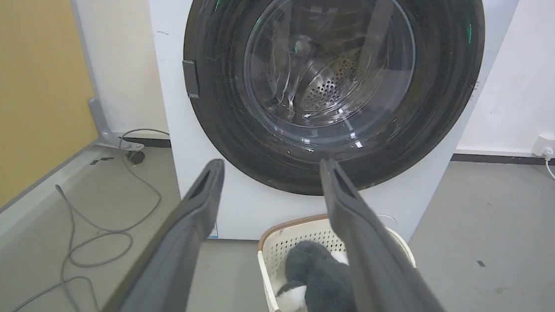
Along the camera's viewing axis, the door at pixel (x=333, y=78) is 48.3 centimetres out.
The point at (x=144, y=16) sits 84.8 centimetres from the camera.
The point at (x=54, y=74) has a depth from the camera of 78.4 centimetres.
